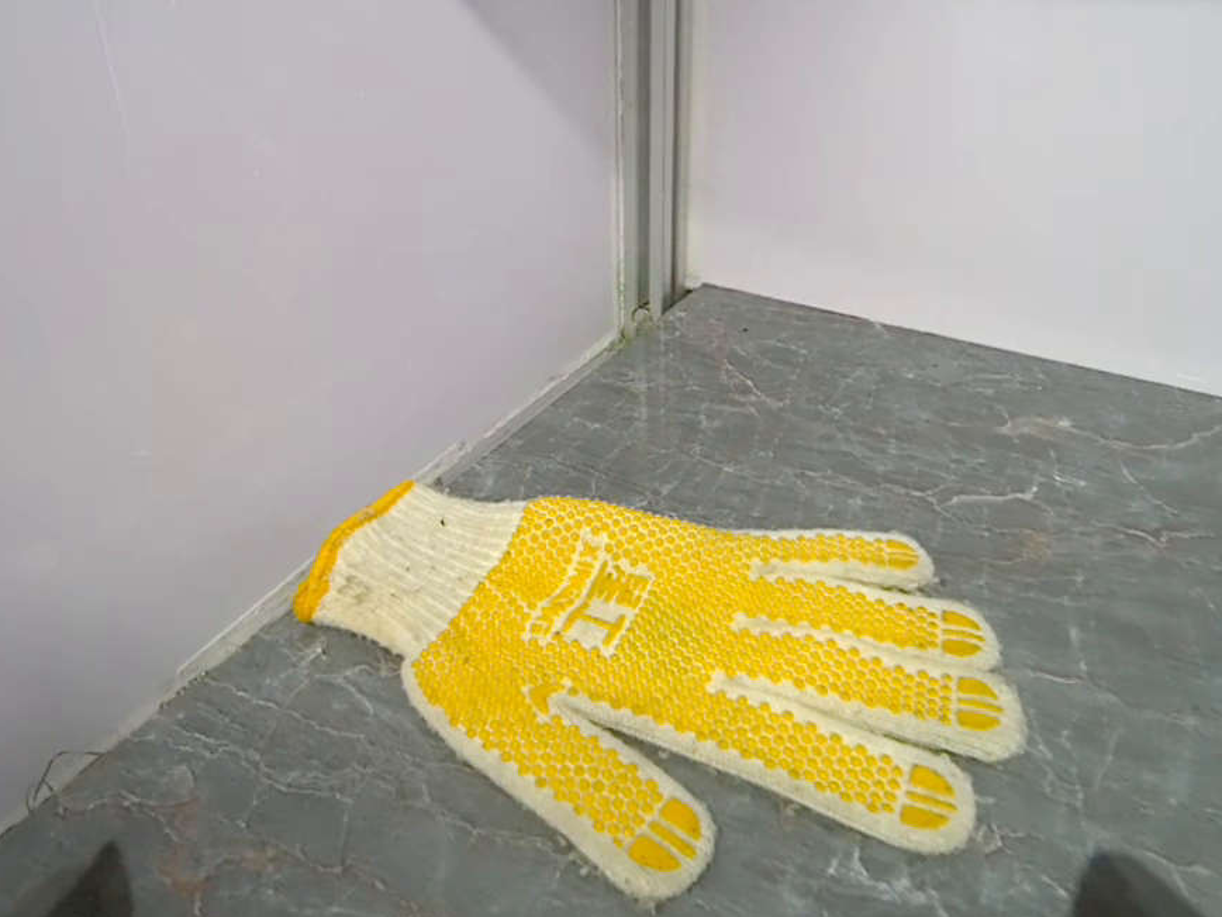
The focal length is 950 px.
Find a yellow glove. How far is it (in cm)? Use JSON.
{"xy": [572, 619], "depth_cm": 32.2}
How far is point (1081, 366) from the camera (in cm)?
47.3
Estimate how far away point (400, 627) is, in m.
0.320
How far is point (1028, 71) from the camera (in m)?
0.467
